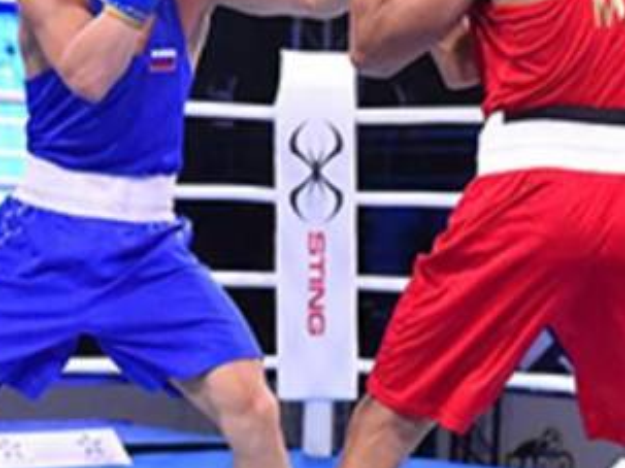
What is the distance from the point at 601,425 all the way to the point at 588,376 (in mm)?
67

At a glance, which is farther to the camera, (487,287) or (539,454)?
(539,454)

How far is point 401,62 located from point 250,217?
8677mm

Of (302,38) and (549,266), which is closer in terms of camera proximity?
(549,266)

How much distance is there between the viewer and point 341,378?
17.7 feet

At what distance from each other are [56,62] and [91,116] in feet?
0.42

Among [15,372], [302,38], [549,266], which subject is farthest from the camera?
[302,38]

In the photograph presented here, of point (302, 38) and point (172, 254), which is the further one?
point (302, 38)

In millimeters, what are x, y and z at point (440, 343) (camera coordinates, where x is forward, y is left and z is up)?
(2588, -163, -139)

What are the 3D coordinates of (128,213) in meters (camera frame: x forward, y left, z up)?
(3.10, 0.28, 0.03)

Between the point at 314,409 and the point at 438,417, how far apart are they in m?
3.04

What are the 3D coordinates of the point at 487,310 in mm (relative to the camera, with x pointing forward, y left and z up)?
(2579, -222, -97)

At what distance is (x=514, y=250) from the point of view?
2.55 m

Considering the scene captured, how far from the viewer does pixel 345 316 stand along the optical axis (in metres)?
5.37

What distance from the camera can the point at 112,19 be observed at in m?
2.84

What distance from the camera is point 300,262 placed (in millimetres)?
5261

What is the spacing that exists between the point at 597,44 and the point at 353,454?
2.02 feet

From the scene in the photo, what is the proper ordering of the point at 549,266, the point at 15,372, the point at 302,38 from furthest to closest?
the point at 302,38, the point at 15,372, the point at 549,266

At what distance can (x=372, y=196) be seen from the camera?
18.4 ft

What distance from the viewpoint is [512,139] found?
2.64 meters

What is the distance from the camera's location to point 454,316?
259 centimetres

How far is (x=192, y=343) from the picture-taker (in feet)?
10.0

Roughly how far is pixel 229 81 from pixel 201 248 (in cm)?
93
